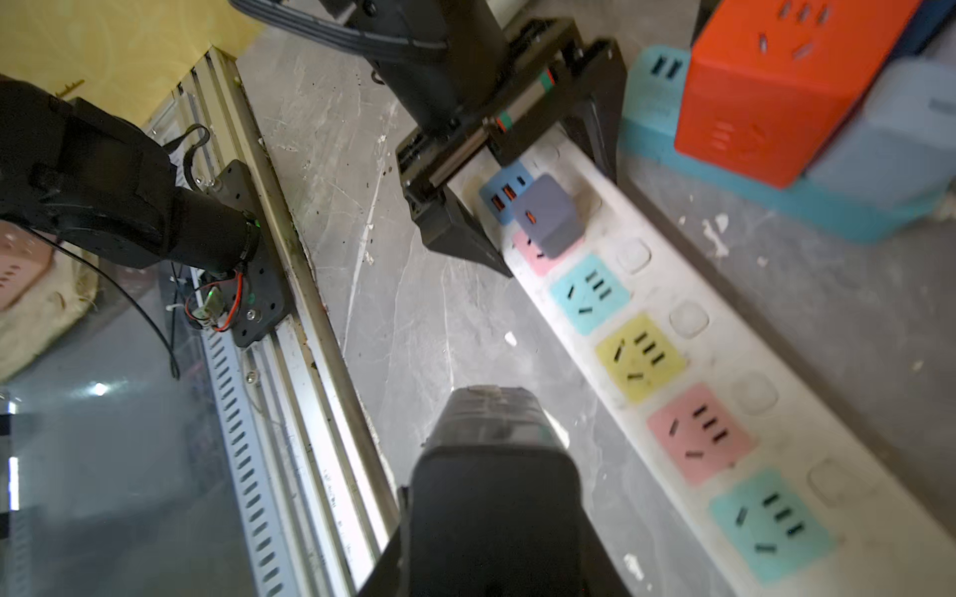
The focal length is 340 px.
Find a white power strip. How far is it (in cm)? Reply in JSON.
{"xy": [804, 521], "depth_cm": 14.3}
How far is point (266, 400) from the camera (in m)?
0.305
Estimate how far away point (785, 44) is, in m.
0.126
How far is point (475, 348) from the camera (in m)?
0.245
